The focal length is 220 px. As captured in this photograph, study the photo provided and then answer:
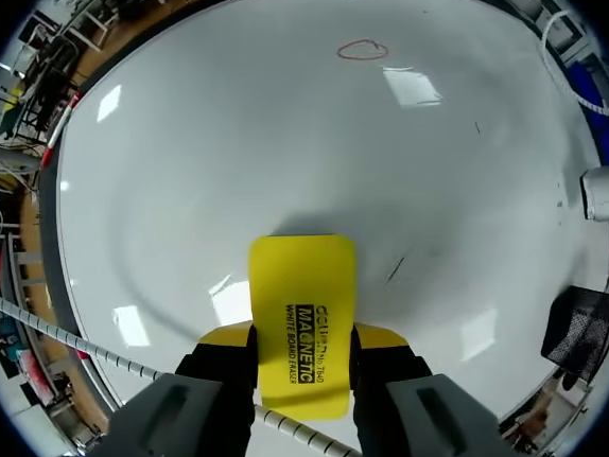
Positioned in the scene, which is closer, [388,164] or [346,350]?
[346,350]

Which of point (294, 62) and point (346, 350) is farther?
point (294, 62)

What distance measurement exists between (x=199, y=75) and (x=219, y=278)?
0.528 feet

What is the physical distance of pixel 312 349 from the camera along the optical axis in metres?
0.091

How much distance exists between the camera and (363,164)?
0.127m

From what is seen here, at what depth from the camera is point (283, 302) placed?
9.3 cm

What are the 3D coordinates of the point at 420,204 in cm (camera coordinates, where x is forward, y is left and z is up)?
(12.4, -7.2, 1.5)

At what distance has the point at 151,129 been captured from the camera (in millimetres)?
140

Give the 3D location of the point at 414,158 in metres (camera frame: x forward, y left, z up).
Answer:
(0.125, -0.070, 0.044)

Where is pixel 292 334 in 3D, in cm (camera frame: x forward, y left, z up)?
(9.2, 0.5, -4.7)

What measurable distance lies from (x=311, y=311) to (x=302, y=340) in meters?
0.015

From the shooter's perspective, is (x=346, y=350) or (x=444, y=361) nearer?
(x=346, y=350)

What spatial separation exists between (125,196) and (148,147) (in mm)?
44

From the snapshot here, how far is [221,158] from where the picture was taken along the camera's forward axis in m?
0.134

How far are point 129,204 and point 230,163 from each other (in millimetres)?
96

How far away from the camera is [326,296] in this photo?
0.093 metres

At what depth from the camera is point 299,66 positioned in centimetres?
13.2

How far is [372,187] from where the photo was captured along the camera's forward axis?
12.7 cm

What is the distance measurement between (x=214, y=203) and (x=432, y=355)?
182 mm

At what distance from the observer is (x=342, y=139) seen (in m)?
0.129

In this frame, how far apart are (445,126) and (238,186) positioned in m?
0.148
